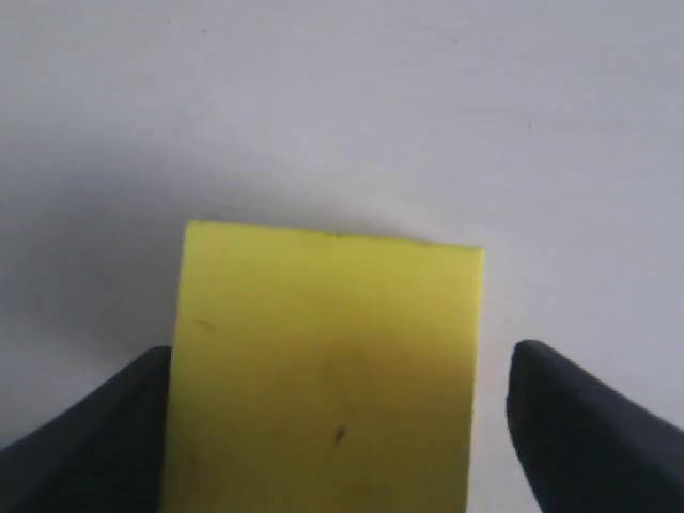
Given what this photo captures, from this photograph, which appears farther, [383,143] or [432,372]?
[383,143]

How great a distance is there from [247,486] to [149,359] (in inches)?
1.25

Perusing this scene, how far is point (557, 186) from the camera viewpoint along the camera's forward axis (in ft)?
0.508

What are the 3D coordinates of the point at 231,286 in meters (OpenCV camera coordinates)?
(-0.022, 0.010, 0.105)

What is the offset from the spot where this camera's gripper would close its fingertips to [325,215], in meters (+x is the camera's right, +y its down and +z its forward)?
(-0.006, -0.040, 0.043)

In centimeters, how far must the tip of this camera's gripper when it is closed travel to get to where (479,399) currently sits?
5.5

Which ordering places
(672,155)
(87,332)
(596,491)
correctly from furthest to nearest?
(87,332), (672,155), (596,491)

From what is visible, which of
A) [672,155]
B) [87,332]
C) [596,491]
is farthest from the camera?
[87,332]

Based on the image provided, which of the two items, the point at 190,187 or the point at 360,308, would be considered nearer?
the point at 360,308

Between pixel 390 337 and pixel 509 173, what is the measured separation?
79 millimetres

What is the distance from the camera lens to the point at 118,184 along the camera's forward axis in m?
0.173

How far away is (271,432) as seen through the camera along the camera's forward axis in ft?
0.332

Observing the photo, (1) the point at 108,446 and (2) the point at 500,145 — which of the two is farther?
(2) the point at 500,145

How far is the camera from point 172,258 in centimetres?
16.9

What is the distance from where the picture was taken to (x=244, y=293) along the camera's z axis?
10.4 centimetres

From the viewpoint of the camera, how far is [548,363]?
10.2 cm

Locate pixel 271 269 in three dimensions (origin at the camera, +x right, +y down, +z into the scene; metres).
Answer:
(-0.013, 0.007, 0.104)

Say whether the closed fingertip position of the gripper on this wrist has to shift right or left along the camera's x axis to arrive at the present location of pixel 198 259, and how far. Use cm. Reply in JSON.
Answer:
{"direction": "left", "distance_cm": 3.0}

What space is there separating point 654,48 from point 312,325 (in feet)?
0.427

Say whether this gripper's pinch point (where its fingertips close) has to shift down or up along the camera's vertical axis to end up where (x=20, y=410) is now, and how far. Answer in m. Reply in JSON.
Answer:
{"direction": "down", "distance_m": 0.024}

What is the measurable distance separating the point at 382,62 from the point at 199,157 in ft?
0.213

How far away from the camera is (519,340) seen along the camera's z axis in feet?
0.507

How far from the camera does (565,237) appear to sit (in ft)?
0.505

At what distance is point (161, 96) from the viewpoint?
0.564 ft

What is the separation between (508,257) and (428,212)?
0.027 meters

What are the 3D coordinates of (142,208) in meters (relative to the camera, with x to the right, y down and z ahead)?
(-0.064, -0.009, 0.171)
